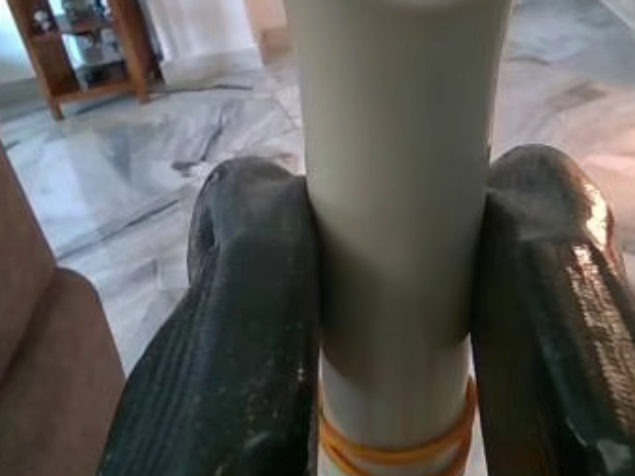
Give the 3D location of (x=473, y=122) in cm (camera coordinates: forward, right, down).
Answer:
(7.5, 1.6, -1.2)

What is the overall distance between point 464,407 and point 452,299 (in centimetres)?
2.4

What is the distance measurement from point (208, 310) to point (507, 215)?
0.035 metres

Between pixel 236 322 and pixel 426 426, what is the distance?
0.155ft

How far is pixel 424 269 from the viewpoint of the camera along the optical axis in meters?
0.084

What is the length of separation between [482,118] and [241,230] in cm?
2.7

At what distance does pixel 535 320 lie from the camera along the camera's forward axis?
6.8 cm

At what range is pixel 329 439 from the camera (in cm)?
10.9

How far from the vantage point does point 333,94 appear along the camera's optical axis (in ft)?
0.241

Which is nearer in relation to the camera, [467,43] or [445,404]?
[467,43]

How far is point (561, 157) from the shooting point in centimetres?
9.9

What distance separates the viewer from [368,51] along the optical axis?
6.8cm

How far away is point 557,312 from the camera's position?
0.067 meters

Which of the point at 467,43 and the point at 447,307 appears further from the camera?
the point at 447,307

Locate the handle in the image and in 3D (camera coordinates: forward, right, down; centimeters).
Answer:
(398, 94), at (7.0, 0.8, -1.4)

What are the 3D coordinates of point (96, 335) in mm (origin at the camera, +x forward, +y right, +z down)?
(835, -237, 103)

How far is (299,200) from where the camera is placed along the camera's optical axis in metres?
0.086
